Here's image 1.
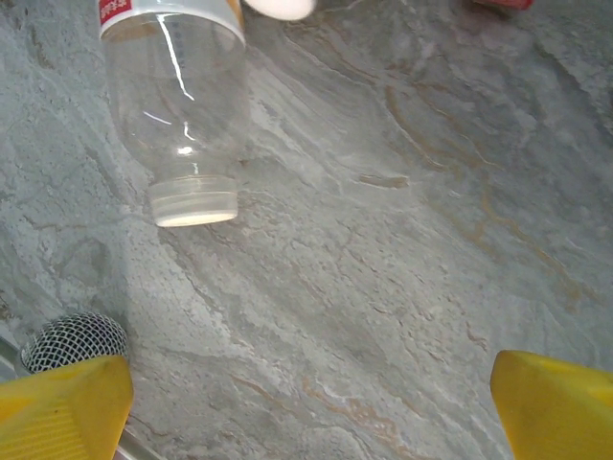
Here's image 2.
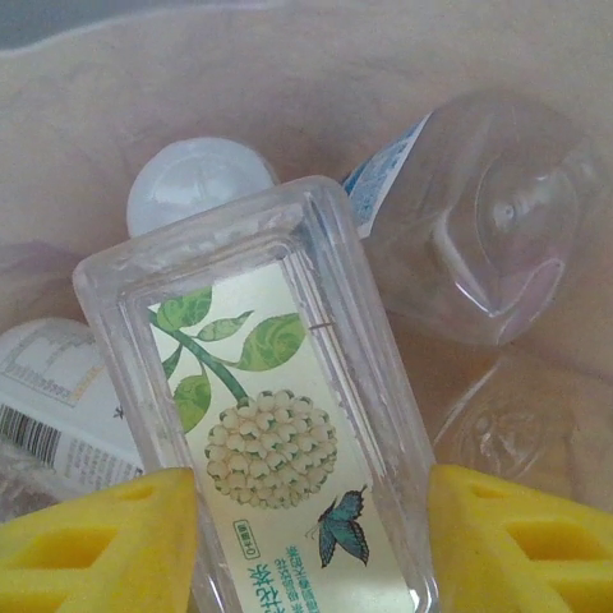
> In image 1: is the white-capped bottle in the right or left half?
left
